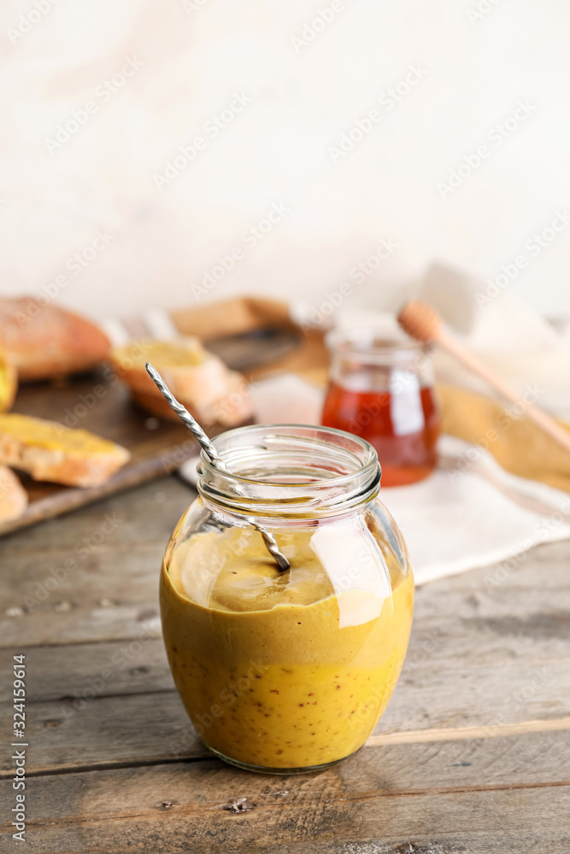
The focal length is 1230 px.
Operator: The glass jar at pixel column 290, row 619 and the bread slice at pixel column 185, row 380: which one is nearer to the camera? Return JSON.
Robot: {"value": "glass jar"}
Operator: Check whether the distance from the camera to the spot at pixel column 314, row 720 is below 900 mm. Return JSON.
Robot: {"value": true}
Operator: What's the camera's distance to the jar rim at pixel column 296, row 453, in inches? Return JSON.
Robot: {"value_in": 16.4}
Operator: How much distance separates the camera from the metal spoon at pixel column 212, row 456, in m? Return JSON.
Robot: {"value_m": 0.380}
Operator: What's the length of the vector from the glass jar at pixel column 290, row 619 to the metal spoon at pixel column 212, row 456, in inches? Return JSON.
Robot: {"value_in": 2.2}
